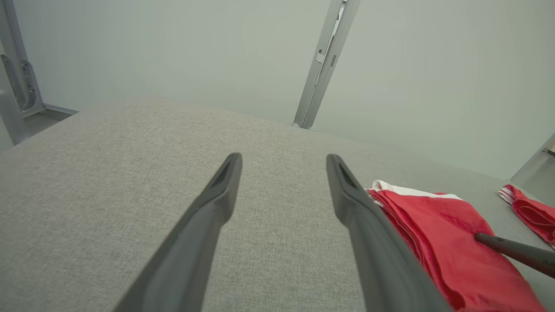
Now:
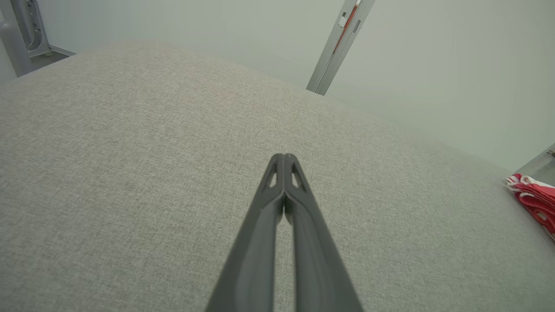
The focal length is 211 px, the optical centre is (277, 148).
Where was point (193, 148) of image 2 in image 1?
[178, 206]
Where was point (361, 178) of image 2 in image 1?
hidden
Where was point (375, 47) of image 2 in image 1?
[353, 77]
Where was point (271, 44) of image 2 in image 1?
[255, 85]
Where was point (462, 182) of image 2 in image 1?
hidden
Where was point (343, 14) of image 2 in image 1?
[319, 51]
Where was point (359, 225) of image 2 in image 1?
[349, 267]
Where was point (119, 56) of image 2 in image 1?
[107, 117]
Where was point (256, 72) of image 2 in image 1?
[240, 116]
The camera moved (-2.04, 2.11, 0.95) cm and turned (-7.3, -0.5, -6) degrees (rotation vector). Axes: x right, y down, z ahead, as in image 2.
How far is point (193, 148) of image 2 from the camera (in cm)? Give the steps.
Same point in image 1: (178, 206)
Lens distortion: small
With the camera's turn undone = (178, 206) rotated by (7.3, 0.5, 6) degrees = (179, 168)
Parallax in y = 168 − 148 = 20 px
Pixels from centre = 168 − 148 = 20 px
Depth = (focal length × move down − pixels from centre × move ahead) / parallax = (211 × 2.11 − 20 × 0.95) / 20 = (445.21 − 19) / 20 = 426.21 / 20 = 21.3 cm
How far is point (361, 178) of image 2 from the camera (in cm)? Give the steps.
Same point in image 1: hidden, so can't triangulate
Depth ≈ 26.3 cm
